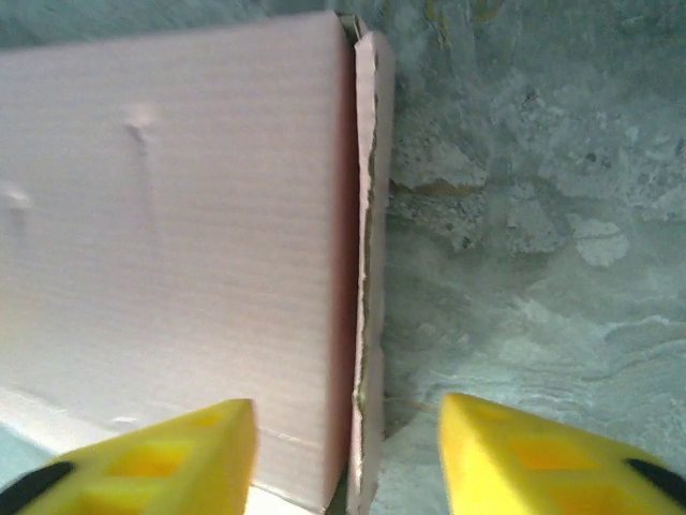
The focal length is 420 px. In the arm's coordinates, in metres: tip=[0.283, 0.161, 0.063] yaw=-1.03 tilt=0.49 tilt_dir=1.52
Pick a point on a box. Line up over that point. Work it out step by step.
Box: at (194, 177)
Where the gripper would land: (408, 341)
Gap right in the picture ≈ -0.050 m
Gap up in the picture ≈ 0.053 m
Picture right, in the arm's axes = (cos(yaw), sin(yaw)) = (cos(-1.03), sin(-1.03)) = (0.515, -0.857)
Picture up, in the arm's axes = (-sin(yaw), cos(yaw)) = (0.857, 0.515)
Move = gap right · picture right + gap up · picture up = -0.050 · (0.515, -0.857) + 0.053 · (0.857, 0.515) = (0.020, 0.070) m
Target = tip + move = (0.283, 0.161) + (0.020, 0.070) = (0.303, 0.231) m
Length of the move = √(0.020² + 0.070²) = 0.073 m
Lined up to begin with (within 0.02 m)? 0.073 ≥ 0.02, so no
